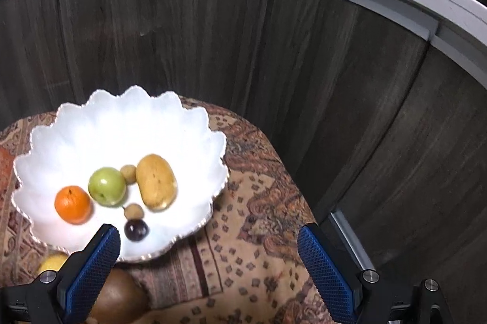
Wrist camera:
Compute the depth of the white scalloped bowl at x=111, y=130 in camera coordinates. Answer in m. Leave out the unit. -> 0.369
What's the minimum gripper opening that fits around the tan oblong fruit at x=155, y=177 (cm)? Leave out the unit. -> 4.6
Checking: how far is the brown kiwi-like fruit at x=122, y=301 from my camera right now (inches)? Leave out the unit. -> 7.3
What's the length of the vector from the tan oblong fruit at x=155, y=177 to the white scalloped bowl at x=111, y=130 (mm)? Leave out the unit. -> 137
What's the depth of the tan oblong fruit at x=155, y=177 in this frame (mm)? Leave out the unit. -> 292
